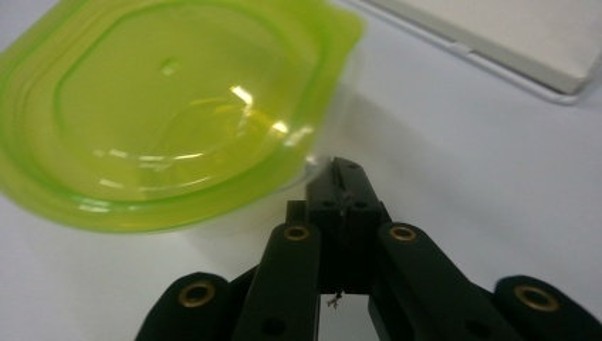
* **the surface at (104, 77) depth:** 17 centimeters
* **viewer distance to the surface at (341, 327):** 11 centimeters
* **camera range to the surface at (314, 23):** 18 centimeters
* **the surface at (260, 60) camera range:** 17 centimeters
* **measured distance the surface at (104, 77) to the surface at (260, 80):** 9 centimeters
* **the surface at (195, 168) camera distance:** 13 centimeters
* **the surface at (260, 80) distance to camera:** 17 centimeters
